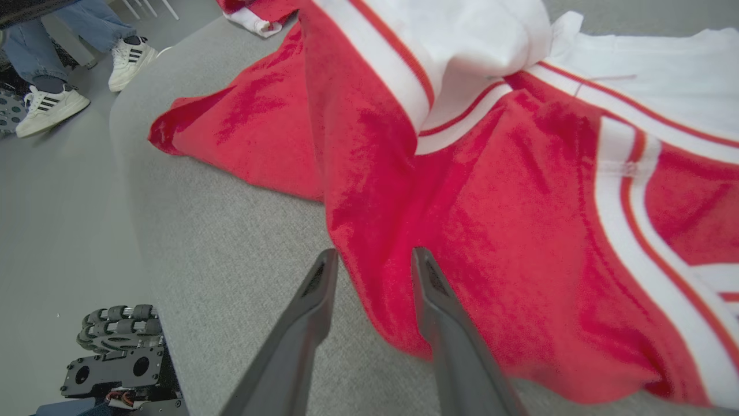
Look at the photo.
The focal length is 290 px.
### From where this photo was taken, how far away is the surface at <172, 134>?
about 204 millimeters

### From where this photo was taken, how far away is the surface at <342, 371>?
about 110 millimeters

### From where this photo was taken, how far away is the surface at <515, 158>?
about 135 millimeters

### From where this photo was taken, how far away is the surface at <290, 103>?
about 195 millimeters

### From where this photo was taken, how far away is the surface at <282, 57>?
about 227 millimeters

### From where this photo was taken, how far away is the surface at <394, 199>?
about 131 millimeters

